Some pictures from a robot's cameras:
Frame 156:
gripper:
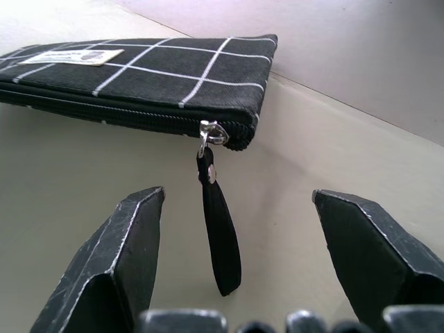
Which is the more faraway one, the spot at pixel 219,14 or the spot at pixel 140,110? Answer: the spot at pixel 219,14
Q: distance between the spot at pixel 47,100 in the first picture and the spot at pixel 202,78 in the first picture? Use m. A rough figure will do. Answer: approx. 0.08m
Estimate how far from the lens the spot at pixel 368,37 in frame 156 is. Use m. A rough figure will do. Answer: approx. 0.21m
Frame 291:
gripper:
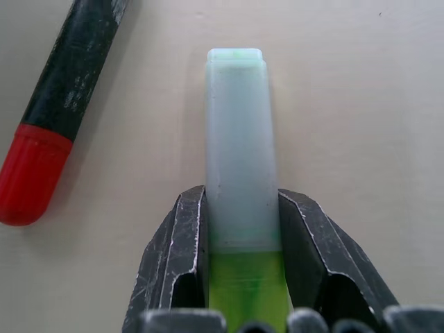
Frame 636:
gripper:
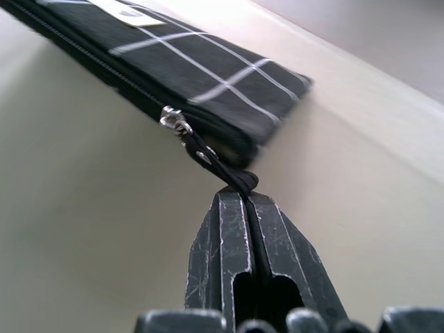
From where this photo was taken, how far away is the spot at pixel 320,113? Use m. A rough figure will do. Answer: approx. 0.19m
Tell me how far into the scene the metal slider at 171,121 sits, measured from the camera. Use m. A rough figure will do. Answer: approx. 0.10m
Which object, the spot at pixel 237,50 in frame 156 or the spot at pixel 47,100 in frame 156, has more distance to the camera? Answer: the spot at pixel 237,50 in frame 156
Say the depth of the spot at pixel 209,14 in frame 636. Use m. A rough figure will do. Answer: approx. 0.23m
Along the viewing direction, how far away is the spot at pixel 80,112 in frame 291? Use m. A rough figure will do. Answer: approx. 0.10m
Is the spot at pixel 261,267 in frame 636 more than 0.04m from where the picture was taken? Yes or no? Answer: yes
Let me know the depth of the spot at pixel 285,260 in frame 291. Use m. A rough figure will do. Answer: approx. 0.08m
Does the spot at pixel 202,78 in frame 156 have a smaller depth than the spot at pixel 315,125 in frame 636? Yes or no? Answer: yes
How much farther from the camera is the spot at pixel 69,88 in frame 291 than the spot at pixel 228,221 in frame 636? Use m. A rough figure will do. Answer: 0.03m
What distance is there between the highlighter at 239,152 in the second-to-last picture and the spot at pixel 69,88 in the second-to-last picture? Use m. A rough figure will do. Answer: approx. 0.07m
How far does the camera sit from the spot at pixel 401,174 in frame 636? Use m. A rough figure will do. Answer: approx. 0.17m
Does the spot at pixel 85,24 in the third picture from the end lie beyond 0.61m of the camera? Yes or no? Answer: no
